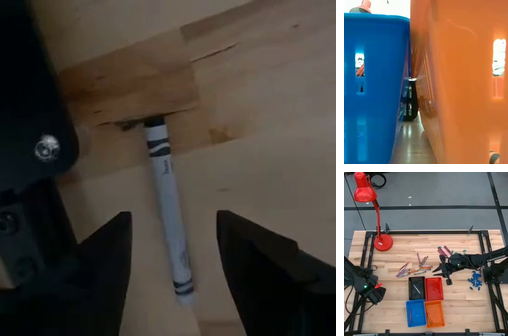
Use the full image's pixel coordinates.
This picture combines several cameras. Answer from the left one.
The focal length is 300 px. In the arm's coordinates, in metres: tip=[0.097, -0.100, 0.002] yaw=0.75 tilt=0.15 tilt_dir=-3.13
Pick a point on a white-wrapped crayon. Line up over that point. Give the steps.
White-wrapped crayon: at (167, 210)
Where the gripper would land: (179, 204)
Offset right in the image ≈ -0.005 m
Offset up in the image ≈ -0.002 m
Image right, in the arm's axes = (cos(yaw), sin(yaw)) = (cos(0.75), sin(0.75)) = (0.732, 0.682)
Image up, in the arm's axes = (-sin(yaw), cos(yaw)) = (-0.682, 0.732)
Move = offset right × image right + offset up × image up = -0.005 × (0.732, 0.682) + (-0.002) × (-0.682, 0.732) = (-0.002, -0.005) m
Goal = tip + move = (0.097, -0.100) + (-0.002, -0.005) = (0.095, -0.105) m
Distance to move = √((-0.002)² + (-0.005)²) = 0.005 m
Lined up to begin with (within 0.02 m)? 0.005 < 0.02, so yes
